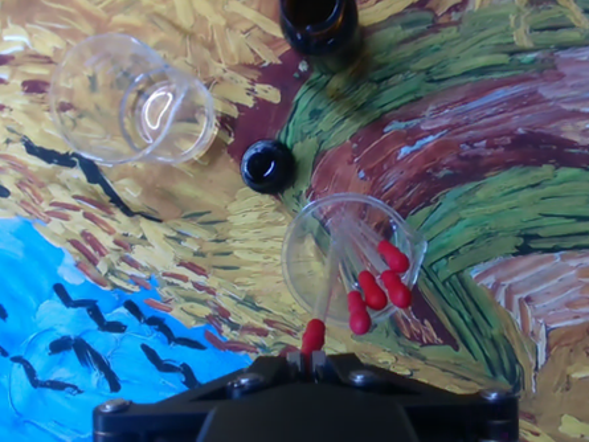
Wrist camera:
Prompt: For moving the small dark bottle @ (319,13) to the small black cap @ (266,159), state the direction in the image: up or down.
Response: down

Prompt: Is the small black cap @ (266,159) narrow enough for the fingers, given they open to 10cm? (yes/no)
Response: yes

